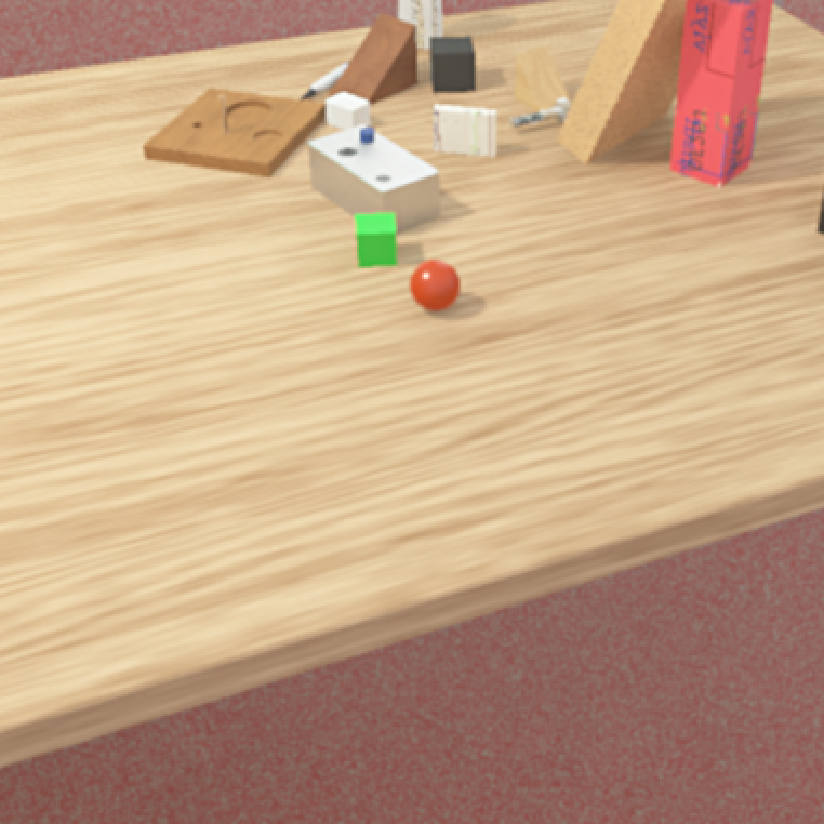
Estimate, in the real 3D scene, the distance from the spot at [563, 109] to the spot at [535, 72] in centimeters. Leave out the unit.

6.3

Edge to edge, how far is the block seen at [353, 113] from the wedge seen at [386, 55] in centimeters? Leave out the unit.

2.4

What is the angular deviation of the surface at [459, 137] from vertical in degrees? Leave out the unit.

0

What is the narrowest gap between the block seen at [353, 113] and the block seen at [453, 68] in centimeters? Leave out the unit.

9.7

